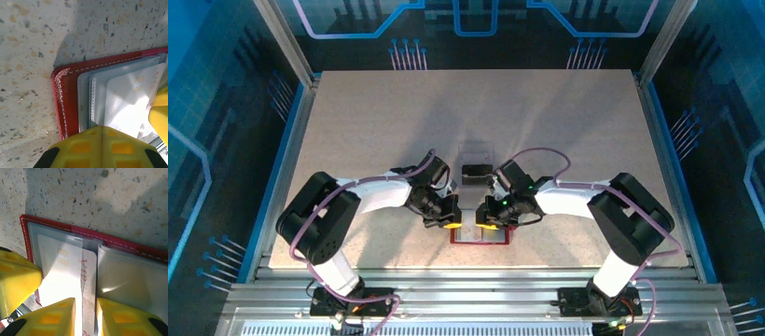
alignment offset from the gripper axis to the white credit card at (127, 101) (centimeters; use signs: + is right and up) = +2, +2
